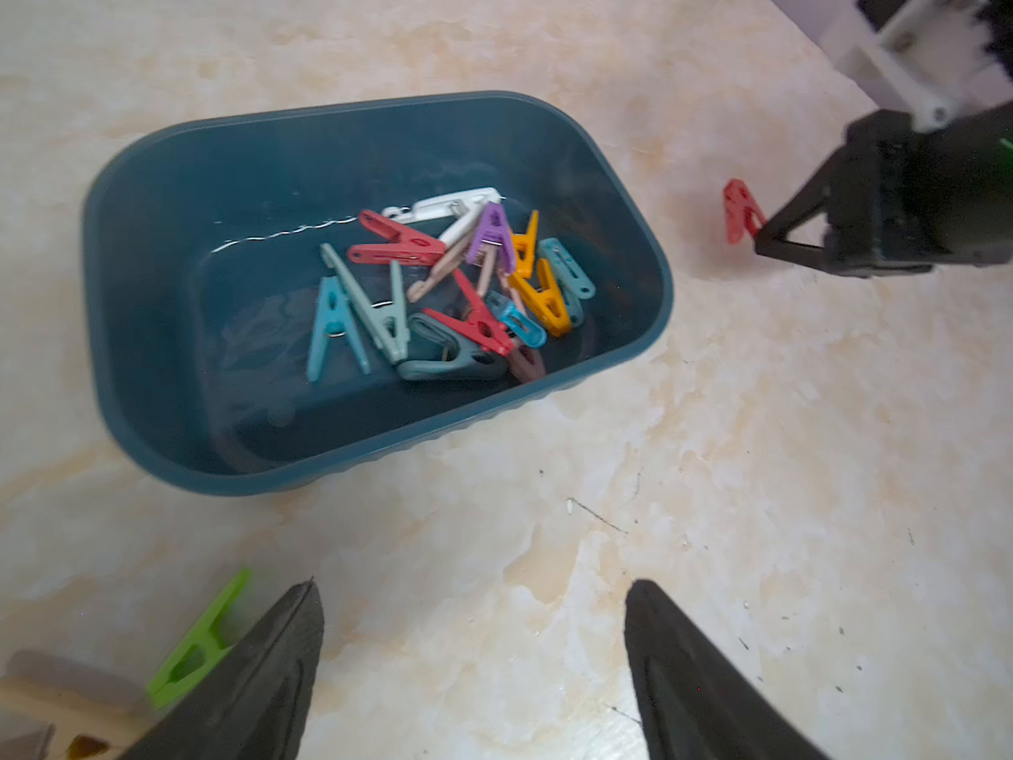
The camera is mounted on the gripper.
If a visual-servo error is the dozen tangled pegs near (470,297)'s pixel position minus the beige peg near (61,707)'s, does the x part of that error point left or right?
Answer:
Right
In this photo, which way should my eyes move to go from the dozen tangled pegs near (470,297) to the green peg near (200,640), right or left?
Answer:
Left
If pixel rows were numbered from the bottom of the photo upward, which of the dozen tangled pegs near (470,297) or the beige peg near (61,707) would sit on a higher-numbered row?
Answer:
The dozen tangled pegs
